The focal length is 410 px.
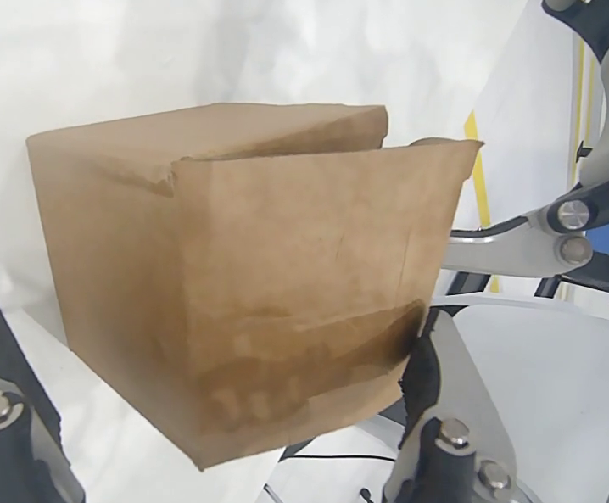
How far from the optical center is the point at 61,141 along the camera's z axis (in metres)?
0.103

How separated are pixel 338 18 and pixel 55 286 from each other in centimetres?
19.6

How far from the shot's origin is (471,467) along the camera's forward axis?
0.256 feet

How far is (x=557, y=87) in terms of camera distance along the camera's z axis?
2.897m

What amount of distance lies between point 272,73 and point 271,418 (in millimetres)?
159

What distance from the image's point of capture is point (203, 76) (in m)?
0.166

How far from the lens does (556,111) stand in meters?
3.035

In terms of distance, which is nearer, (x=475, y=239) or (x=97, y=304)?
(x=97, y=304)

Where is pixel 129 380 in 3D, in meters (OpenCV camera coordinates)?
(-0.049, 0.036, 0.105)

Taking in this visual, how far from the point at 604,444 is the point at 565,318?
0.130m

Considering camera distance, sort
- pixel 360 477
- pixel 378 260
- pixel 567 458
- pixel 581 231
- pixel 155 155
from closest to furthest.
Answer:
1. pixel 155 155
2. pixel 378 260
3. pixel 581 231
4. pixel 567 458
5. pixel 360 477

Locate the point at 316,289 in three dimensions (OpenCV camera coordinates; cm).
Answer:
(0.3, 0.9, 9.5)

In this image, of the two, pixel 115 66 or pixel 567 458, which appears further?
pixel 567 458

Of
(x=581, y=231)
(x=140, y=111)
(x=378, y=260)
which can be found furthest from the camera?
(x=140, y=111)

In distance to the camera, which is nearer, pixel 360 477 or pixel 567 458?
pixel 567 458

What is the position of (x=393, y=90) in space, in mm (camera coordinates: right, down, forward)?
(58, -106, 295)

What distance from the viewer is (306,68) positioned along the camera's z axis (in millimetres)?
217

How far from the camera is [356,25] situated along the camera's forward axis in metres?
0.242

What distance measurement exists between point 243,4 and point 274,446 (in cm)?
17.0

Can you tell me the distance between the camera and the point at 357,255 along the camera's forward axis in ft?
0.327

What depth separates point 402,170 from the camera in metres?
0.100

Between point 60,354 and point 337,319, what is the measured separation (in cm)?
10.9

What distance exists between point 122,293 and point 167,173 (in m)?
0.039
